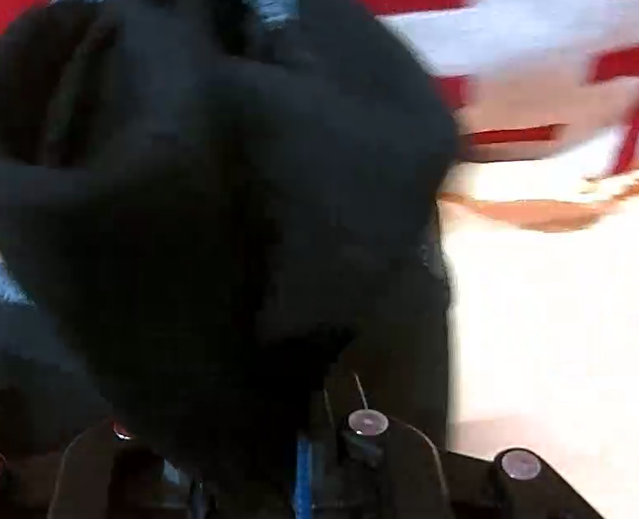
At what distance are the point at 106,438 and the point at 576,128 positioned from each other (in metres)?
0.28

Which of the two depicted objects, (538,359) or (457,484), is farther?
(538,359)

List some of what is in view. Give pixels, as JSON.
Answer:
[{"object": "pants", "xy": [199, 166]}]

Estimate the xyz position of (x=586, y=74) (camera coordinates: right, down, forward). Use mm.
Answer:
(149, -94, 236)

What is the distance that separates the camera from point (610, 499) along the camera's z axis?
0.22m

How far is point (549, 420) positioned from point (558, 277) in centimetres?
8.5

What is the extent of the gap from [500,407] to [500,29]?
0.19 metres

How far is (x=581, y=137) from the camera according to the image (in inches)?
10.53

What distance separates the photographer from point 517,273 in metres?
0.28

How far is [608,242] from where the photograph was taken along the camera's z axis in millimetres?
286

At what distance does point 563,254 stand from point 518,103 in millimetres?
98

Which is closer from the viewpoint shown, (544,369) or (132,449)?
(132,449)

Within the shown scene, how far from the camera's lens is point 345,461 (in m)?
0.08

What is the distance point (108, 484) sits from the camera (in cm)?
6.7

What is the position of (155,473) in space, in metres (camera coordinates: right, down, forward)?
(-0.026, 0.037, 0.078)

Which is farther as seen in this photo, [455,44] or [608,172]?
[608,172]

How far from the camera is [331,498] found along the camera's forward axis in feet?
0.24

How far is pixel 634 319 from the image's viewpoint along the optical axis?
0.859 ft
